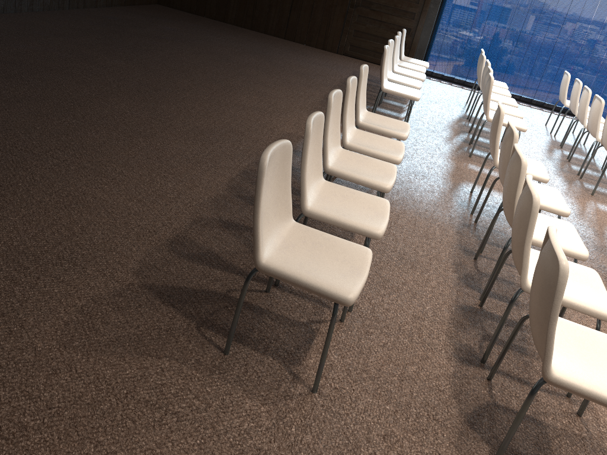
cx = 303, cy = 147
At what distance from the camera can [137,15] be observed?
29.6 ft

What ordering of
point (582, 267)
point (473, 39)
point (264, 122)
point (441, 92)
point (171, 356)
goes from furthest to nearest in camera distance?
point (473, 39) > point (441, 92) > point (264, 122) > point (582, 267) > point (171, 356)

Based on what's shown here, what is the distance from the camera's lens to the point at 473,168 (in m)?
5.37

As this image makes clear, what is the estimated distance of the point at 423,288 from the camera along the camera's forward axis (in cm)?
308

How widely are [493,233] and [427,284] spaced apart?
115cm

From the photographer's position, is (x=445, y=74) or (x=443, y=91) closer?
(x=443, y=91)

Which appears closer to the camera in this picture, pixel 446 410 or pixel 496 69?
pixel 446 410

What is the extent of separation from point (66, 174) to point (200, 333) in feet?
5.40

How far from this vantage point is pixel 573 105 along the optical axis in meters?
7.05

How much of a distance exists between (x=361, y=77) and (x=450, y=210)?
130cm

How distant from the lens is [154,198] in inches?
132

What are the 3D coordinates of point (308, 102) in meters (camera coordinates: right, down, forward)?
(0.06, -0.54, 6.29)

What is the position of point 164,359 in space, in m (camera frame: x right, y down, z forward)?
(-0.58, 0.88, 2.15)

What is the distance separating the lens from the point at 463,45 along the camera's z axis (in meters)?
9.50

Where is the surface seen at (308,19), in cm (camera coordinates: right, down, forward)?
(10, -242, 986)

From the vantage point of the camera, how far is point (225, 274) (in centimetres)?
278

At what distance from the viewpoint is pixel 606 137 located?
5.41m

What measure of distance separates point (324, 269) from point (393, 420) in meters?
0.67

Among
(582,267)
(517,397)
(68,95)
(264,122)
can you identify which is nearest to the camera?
(517,397)

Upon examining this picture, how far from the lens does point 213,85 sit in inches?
238

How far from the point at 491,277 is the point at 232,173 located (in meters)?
1.96

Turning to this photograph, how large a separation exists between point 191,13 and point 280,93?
16.2ft

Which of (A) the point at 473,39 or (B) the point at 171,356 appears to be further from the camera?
(A) the point at 473,39
